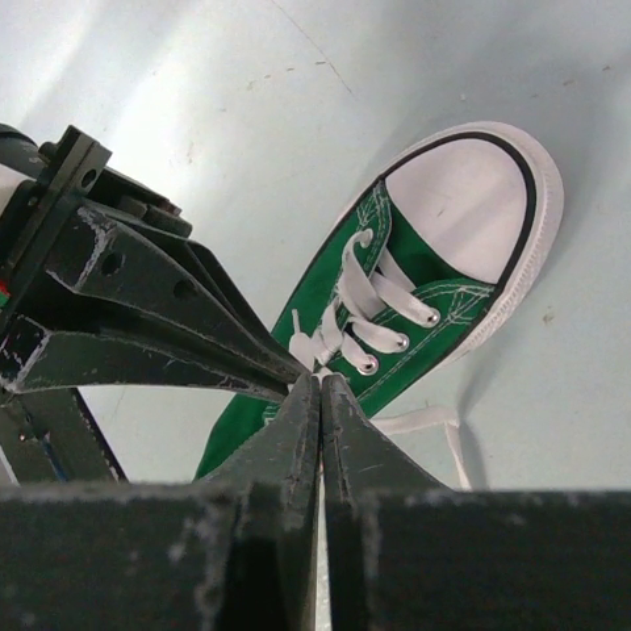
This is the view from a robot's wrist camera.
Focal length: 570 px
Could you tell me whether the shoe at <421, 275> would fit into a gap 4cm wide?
No.
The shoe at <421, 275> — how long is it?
13.4cm.
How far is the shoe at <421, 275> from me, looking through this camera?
24.9cm.
